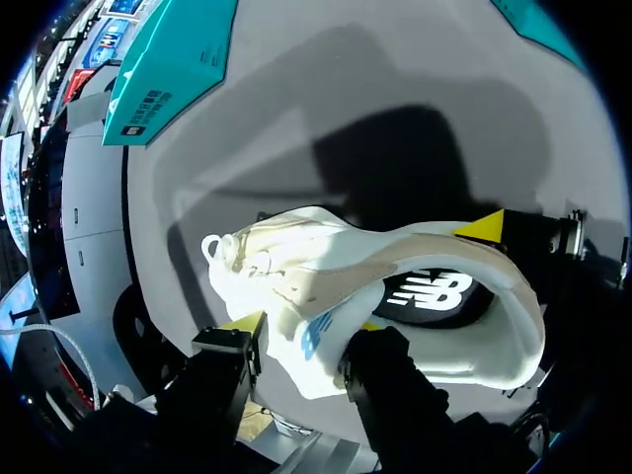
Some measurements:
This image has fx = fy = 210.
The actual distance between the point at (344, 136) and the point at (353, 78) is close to 6.4 cm.
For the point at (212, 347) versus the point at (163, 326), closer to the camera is the point at (212, 347).
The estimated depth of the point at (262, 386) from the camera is 30.7 cm.
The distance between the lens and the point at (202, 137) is 26.7 cm.
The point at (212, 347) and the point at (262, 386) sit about 33.5 cm from each other.
